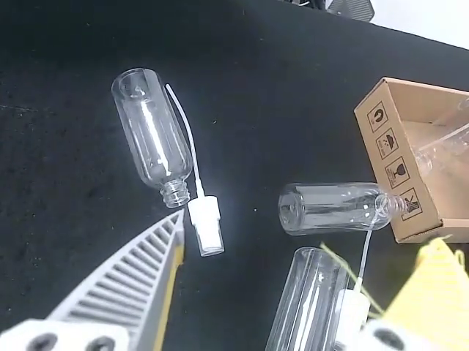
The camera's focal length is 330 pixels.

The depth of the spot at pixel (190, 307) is 10 inches.
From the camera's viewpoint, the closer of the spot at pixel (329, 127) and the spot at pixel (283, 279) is the spot at pixel (283, 279).
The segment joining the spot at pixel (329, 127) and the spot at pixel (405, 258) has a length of 6 inches.
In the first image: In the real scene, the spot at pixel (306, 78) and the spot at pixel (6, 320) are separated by 15 inches, point to point.
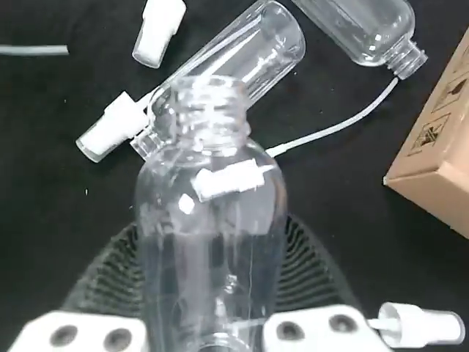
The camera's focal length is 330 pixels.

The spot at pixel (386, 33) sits 8 inches from the camera.
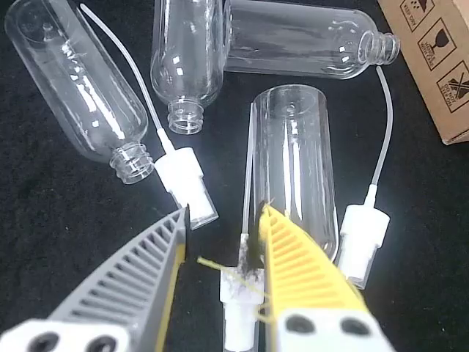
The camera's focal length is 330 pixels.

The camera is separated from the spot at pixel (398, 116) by 10 inches.
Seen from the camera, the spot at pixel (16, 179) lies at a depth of 9 inches.
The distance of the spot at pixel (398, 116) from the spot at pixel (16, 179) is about 11 inches.
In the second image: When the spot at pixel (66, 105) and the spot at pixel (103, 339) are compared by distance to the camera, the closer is the spot at pixel (103, 339).
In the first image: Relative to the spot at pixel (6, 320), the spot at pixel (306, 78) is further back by 8 inches.
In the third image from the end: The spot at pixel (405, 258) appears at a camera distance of 12 inches.
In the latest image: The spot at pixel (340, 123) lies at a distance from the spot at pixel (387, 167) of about 2 inches.
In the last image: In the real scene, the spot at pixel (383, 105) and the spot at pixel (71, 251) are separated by 10 inches, point to point.
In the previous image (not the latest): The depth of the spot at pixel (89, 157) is 8 inches.
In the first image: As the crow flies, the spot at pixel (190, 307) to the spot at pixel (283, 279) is 3 inches.
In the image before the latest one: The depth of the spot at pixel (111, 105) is 7 inches.
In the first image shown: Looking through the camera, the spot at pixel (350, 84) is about 17 inches away.
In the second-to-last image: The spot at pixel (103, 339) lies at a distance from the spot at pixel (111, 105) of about 6 inches.
